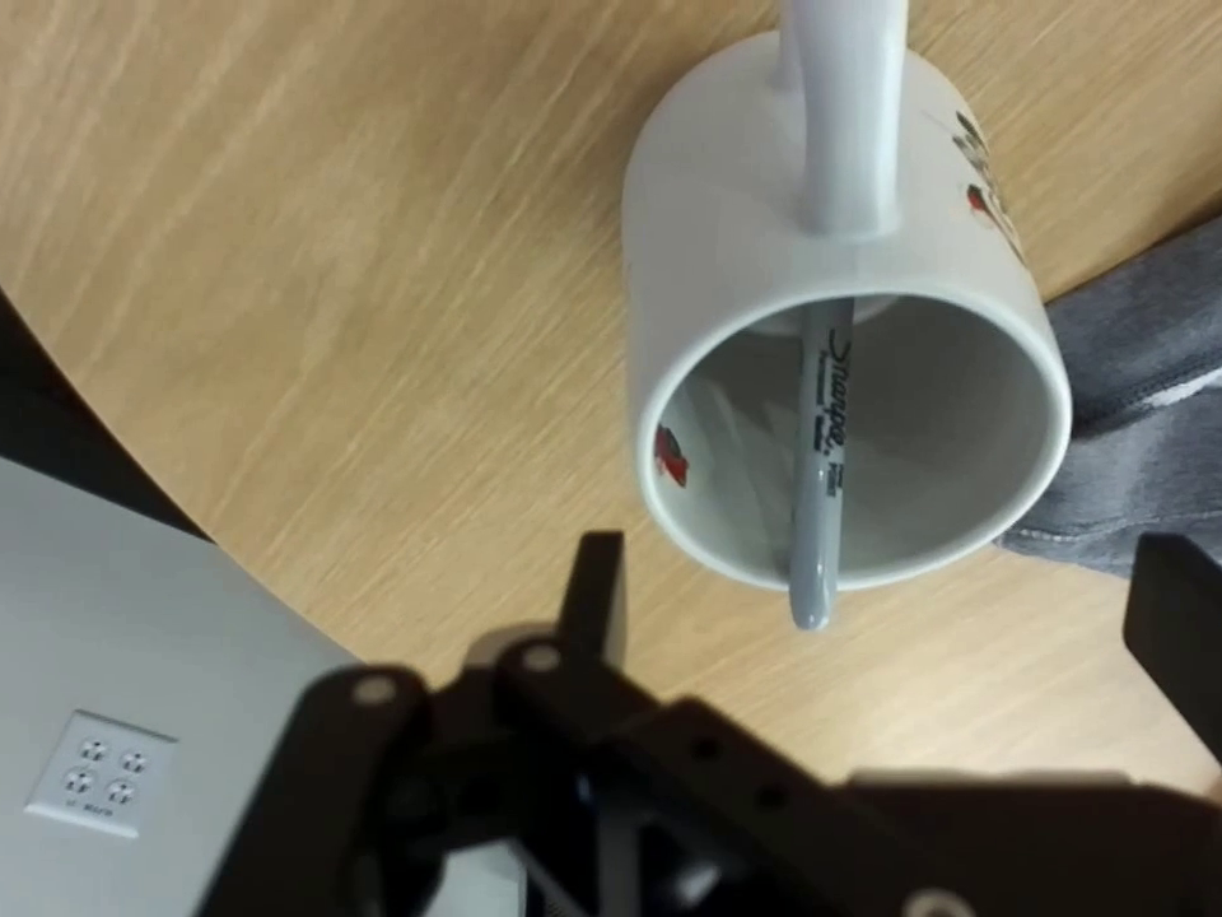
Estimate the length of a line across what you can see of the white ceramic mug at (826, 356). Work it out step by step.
Real size: about 13.3 cm
Edge pixels: (716, 54), (907, 577)
Size in pixels = sqrt((907 - 716)^2 + (577 - 54)^2) = 557 px
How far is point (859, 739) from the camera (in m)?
0.488
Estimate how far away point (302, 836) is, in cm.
8.6
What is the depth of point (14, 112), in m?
0.243
